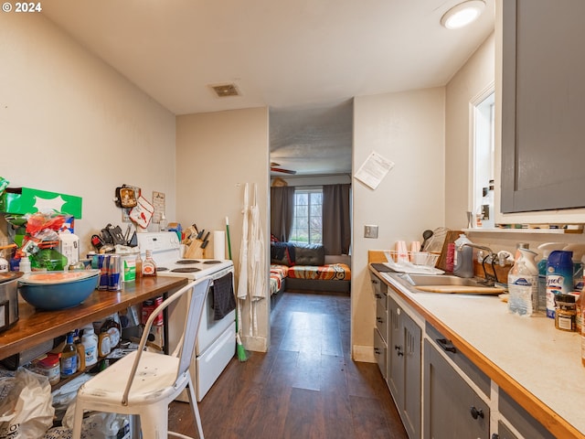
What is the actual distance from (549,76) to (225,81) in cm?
199

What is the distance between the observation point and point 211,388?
6.04ft

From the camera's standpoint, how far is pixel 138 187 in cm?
207

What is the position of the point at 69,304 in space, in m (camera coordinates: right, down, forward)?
(-0.93, 0.35, 1.00)

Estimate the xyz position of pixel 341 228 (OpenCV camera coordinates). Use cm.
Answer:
(106, 19, 525)

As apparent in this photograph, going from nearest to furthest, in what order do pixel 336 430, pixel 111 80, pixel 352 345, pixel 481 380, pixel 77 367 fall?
pixel 481 380
pixel 77 367
pixel 336 430
pixel 111 80
pixel 352 345

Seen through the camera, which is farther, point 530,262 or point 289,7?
point 289,7

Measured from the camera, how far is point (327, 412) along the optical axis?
5.24 feet

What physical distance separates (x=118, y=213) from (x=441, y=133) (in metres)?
2.78

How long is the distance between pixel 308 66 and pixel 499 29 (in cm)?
121

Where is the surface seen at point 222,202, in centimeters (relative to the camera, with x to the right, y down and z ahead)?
(-72, -17, 249)

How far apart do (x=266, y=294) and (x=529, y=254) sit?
1.97m

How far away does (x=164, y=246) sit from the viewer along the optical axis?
6.82ft

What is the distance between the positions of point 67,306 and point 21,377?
0.30m

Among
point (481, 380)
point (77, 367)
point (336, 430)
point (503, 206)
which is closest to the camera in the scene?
point (481, 380)

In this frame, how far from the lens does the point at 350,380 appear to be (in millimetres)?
1930

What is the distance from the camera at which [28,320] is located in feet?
2.90

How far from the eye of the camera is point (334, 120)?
109 inches

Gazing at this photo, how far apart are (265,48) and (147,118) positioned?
1287mm

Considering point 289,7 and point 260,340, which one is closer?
point 289,7

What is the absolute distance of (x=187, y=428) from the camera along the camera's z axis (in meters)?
1.47

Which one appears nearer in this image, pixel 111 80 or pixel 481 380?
pixel 481 380

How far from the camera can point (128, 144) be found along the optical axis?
1981 millimetres
